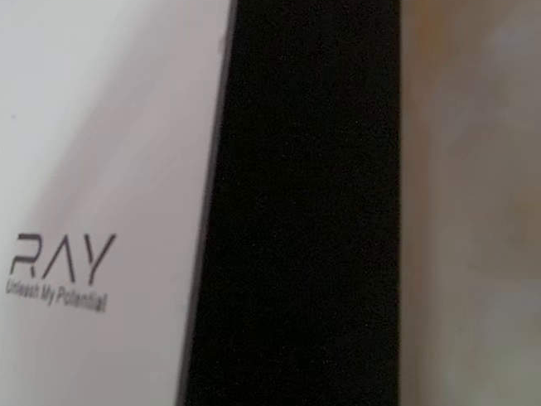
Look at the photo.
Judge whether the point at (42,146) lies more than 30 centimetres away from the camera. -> no
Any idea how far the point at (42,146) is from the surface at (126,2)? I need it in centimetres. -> 5 centimetres
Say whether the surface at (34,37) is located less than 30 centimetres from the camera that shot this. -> yes
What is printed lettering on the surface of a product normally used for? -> Identifying the brand or product
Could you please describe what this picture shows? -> The picture shows a blurred close-up of a white surface bearing the words "RAY" and "Unleash My Potential", next to a broad black band and a pale, beige-grey area on the right.
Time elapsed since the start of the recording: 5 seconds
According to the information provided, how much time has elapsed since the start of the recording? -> 5 seconds
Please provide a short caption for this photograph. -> A blurry close-up shows a white surface marked "RAY" beside a black strip.
